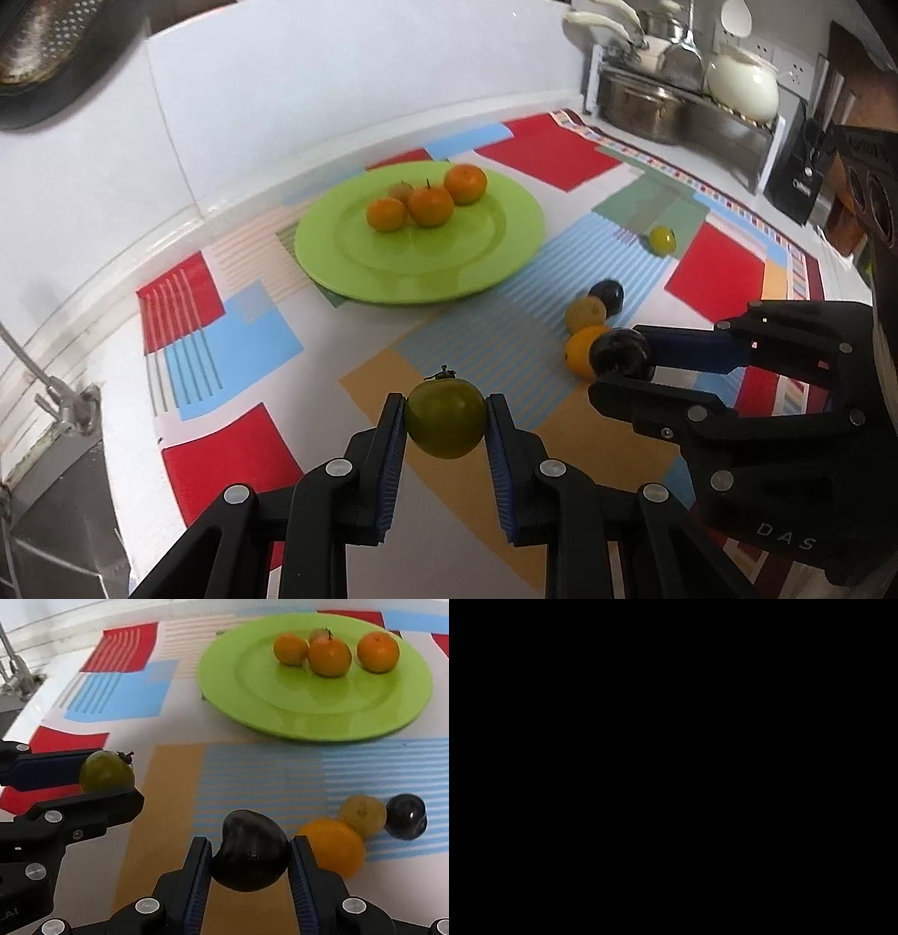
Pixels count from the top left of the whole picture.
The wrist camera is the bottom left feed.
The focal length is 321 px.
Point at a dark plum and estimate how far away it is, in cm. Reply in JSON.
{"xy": [250, 858], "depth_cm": 10.3}
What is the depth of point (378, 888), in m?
0.156
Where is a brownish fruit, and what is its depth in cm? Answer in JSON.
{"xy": [363, 814], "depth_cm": 16.2}
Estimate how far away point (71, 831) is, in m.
0.103
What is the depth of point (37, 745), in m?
0.250
